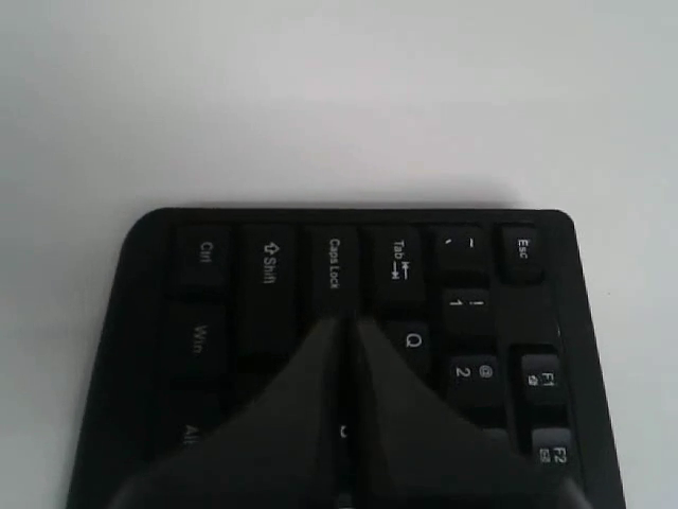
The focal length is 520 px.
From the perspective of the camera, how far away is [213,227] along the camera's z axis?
0.155 m

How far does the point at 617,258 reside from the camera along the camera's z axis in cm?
18.4

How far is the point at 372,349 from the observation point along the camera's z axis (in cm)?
9.7

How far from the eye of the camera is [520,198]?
18.7cm

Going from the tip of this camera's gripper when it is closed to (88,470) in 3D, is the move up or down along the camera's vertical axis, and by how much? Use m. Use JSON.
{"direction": "down", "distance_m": 0.026}

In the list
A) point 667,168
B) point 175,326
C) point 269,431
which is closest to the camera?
point 269,431

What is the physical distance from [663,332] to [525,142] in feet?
0.262

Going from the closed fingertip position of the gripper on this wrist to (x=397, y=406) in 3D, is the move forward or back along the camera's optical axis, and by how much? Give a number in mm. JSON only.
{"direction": "back", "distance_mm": 44}

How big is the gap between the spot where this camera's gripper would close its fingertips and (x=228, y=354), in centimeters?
3.8

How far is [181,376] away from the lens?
139mm

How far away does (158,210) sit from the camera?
0.524 feet

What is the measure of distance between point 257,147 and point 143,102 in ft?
0.143

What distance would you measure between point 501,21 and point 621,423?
0.155 meters

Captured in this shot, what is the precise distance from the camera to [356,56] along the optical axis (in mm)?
201

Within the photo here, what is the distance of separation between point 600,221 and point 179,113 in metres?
0.154

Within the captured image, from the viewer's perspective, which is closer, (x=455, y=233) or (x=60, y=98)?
(x=455, y=233)

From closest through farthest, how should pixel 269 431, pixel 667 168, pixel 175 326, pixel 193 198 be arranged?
pixel 269 431 → pixel 175 326 → pixel 193 198 → pixel 667 168

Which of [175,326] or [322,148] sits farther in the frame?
[322,148]

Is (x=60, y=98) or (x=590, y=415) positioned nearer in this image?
(x=590, y=415)

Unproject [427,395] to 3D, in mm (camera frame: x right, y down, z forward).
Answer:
(14, 25, 82)

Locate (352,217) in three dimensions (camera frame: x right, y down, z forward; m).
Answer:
(0.004, -0.005, 0.161)

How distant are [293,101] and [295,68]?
0.014 metres

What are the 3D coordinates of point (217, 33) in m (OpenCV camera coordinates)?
(-0.045, -0.075, 0.198)

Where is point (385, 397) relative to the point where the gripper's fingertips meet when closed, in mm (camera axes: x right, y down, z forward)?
(6, -9, -41)

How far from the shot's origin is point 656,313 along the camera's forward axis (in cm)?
17.8

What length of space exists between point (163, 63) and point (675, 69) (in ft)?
0.660

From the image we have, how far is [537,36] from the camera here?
0.212 metres
